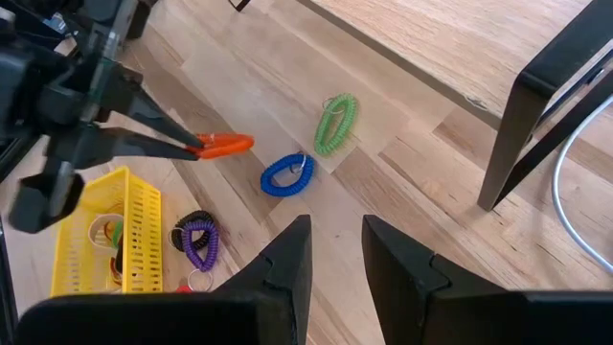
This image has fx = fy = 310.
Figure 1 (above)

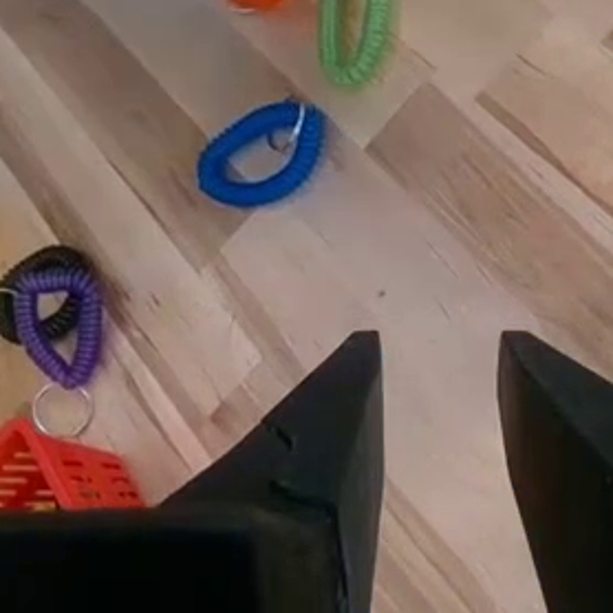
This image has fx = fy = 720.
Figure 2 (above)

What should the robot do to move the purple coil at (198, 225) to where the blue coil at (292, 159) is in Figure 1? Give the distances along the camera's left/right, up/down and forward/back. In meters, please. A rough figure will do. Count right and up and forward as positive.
+0.10, +0.07, -0.01
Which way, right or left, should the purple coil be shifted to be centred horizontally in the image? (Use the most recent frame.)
right
